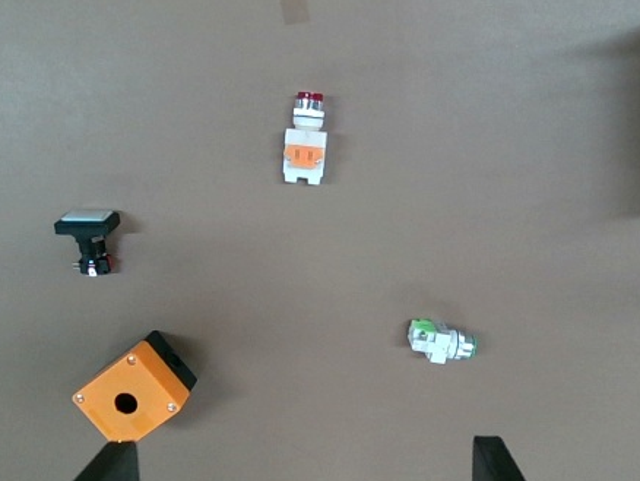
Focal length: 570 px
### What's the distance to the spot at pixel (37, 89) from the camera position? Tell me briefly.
Measured from the camera, the spot at pixel (37, 89) is 544 millimeters away.

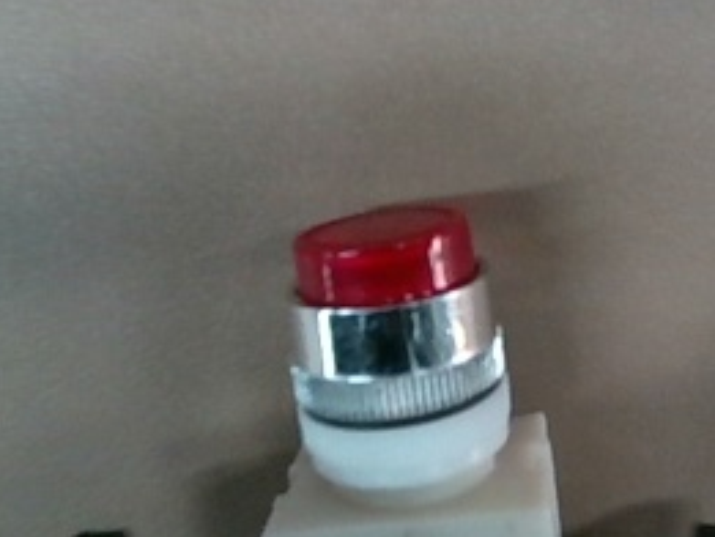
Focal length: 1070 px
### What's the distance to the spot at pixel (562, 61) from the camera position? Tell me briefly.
Measured from the camera, the spot at pixel (562, 61) is 141 millimeters away.

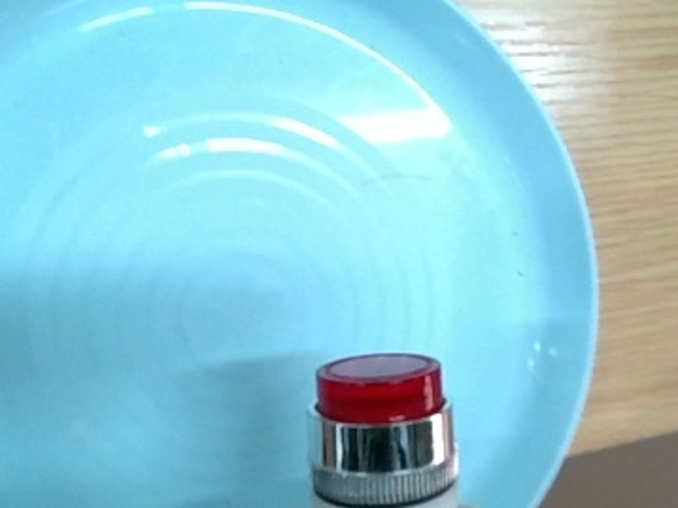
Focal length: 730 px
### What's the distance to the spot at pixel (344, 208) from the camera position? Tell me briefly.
Measured from the camera, the spot at pixel (344, 208) is 222 millimeters away.

